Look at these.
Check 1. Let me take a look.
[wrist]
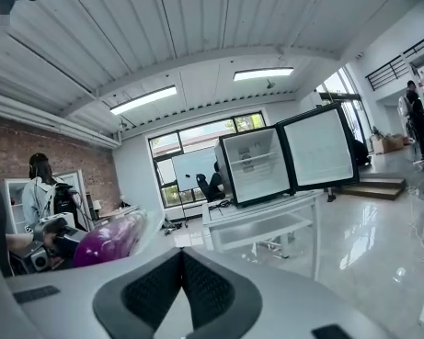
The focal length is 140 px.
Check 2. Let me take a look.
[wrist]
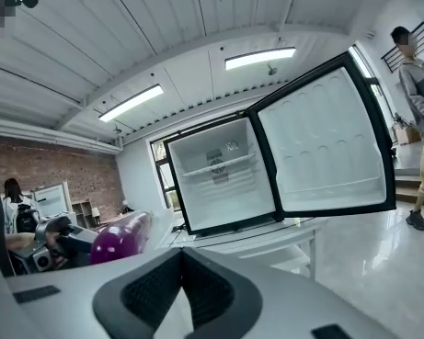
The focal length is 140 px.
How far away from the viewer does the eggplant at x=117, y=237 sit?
Roughly 0.3 feet
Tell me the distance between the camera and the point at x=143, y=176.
Roughly 11.5 feet
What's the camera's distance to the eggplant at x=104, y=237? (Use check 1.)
Roughly 0.3 feet
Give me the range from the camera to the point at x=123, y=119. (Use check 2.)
Roughly 9.0 feet
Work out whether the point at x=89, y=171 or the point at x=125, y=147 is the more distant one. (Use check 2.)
The point at x=125, y=147
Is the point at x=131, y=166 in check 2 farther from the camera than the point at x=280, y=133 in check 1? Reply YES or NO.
YES
